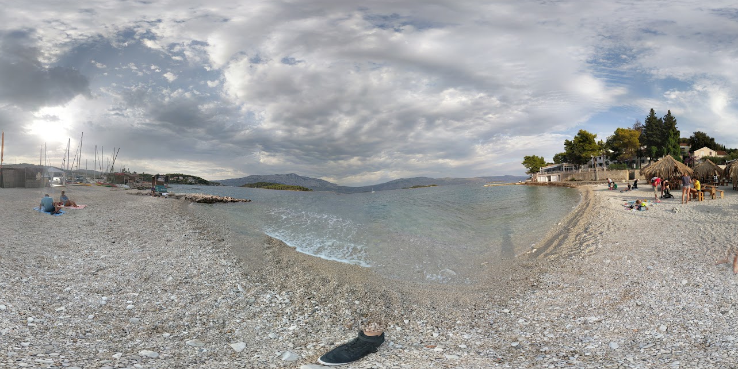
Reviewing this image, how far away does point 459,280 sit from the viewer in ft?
34.3

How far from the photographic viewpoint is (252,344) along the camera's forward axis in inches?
257

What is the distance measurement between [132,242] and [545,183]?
62.9 m

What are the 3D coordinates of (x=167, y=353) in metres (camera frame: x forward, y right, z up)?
(6.18, -3.20, -2.72)

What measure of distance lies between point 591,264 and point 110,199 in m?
25.8

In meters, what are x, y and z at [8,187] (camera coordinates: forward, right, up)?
(23.92, -21.46, -0.20)

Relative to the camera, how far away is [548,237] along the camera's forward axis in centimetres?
1465

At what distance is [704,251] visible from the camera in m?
9.87

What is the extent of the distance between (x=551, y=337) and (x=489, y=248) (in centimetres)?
771

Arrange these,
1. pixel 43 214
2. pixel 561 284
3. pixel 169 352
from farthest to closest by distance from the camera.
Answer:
pixel 43 214, pixel 561 284, pixel 169 352

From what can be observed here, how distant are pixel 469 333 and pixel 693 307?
4649mm

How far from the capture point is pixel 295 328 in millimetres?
7072

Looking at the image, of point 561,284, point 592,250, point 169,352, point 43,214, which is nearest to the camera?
point 169,352

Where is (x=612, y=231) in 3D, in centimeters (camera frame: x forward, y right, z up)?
(1303, 882, -173)

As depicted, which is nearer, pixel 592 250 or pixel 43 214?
pixel 592 250

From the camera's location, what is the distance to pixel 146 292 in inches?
347

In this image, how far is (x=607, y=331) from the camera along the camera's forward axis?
6659mm

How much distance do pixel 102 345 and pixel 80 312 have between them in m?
1.95

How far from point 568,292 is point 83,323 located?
1017 cm

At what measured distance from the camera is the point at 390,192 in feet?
210

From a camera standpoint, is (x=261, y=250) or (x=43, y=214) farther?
(x=43, y=214)

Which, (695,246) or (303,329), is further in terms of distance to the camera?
(695,246)

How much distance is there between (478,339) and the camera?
665 centimetres
